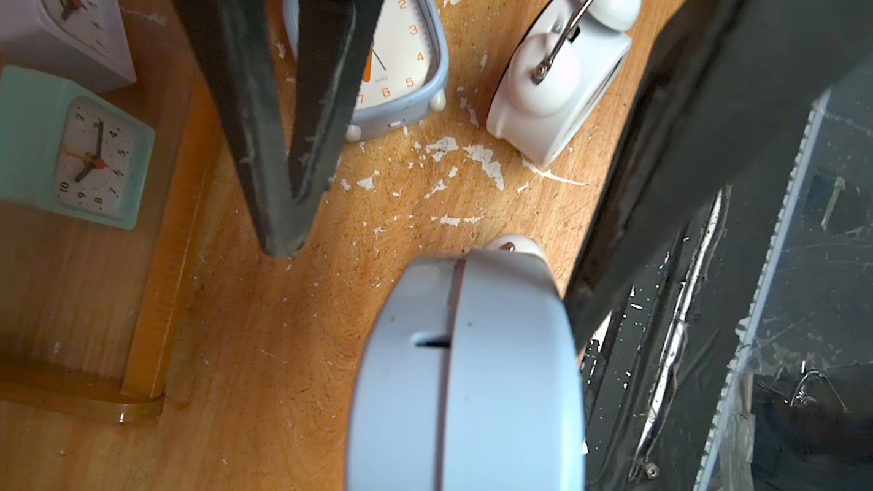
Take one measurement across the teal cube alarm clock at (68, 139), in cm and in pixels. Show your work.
True size ≈ 5.8 cm
Endpoints: (51, 211), (81, 87)
Size in pixels = √((81 − 51)² + (211 − 87)²) = 128 px
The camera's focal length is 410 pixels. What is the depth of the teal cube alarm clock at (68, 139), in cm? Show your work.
Depth = focal length × true size ÷ size in pixels = 410 × 5.8 ÷ 128 = 18.6 cm
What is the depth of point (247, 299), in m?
0.278
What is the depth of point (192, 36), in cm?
7.3
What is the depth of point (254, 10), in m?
0.072
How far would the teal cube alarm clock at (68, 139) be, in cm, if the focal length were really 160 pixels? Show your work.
Depth = focal length × true size ÷ size in pixels = 160 × 5.8 ÷ 128 = 7.2 cm
